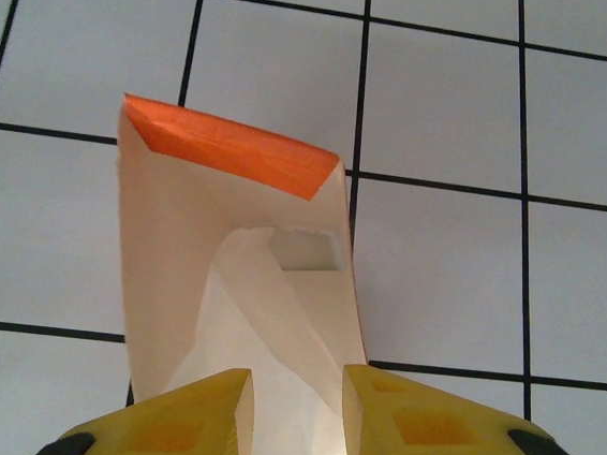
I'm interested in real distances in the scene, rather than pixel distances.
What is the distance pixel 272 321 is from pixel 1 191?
0.500 feet

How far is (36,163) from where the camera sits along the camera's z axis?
213 mm

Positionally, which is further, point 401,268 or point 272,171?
point 401,268

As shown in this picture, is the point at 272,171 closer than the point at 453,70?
Yes

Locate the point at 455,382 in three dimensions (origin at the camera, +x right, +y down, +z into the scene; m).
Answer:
(0.078, 0.080, 0.219)

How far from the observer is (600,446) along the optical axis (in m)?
0.223

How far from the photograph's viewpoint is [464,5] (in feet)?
0.885

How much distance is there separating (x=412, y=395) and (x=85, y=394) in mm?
178

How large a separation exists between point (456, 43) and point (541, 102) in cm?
6.3

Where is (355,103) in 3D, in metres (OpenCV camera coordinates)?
(0.030, -0.071, 0.245)

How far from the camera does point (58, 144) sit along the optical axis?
0.217 metres

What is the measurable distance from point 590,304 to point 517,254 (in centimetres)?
4.9

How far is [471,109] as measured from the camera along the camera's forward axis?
0.835 ft

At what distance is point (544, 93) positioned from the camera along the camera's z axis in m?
0.264

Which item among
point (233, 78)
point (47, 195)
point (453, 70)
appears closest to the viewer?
point (47, 195)

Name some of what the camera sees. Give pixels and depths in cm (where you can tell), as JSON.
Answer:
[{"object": "white coffee filter", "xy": [267, 335], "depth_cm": 20.9}, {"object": "cream filter packet", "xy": [161, 250]}]

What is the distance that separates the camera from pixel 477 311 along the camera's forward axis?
229 millimetres

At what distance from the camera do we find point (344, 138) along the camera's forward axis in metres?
0.239
